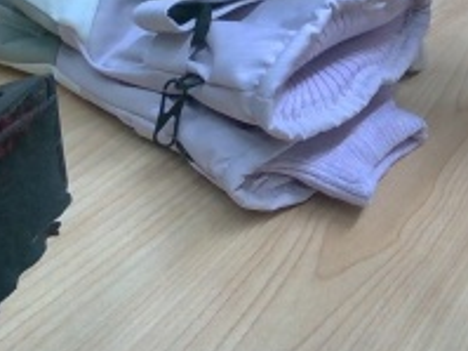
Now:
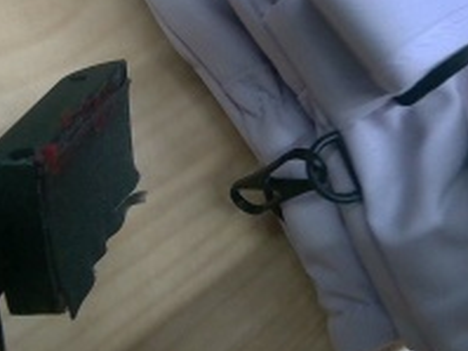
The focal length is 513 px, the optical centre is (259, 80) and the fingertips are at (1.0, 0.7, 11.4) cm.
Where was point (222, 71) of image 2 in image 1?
[143, 108]
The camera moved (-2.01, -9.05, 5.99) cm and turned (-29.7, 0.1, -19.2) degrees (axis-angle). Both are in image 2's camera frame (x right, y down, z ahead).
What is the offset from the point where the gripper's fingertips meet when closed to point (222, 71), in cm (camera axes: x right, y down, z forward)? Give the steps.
In image 1: (143, 108)
Lens distortion: small
With the camera's turn undone = (143, 108) rotated by (29.7, -0.1, 19.2) degrees = (172, -220)
Shift in y = -220 - 71 = -291 px
Pixels from centre = -220 - 80 = -300 px
Depth = (focal length * move down - pixels from centre * move ahead) / shift = (513 * (-9.05) - (-300) * 5.99) / (-291) = (-4642.65 - (-1797)) / (-291) = -2845.65 / (-291) = 9.8 cm
Right of the camera = (x - centre x) * depth / focal length = (222 - 259) * 9.8 / 513 = -0.7 cm
Down from the camera = (y - centre y) * depth / focal length = (71 - 80) * 9.8 / 513 = -0.2 cm
Offset = (right, down, depth) - fingertips = (-0.7, -0.2, 9.8) - (1.0, 0.7, 11.4) = (-1.7, -0.9, -1.6) cm
Is that point where the fingertips would close? maybe
